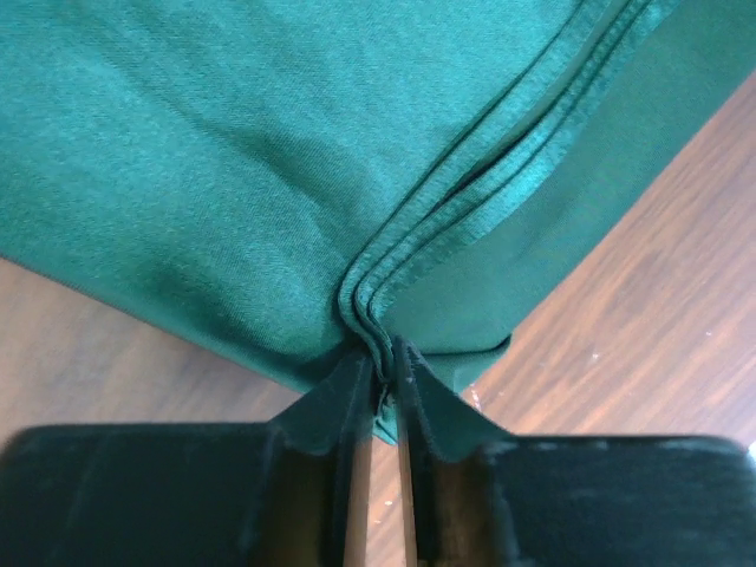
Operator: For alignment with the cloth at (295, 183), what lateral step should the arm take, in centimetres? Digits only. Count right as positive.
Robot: -2.2
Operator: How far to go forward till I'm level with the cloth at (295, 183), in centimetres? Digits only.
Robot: 1.5
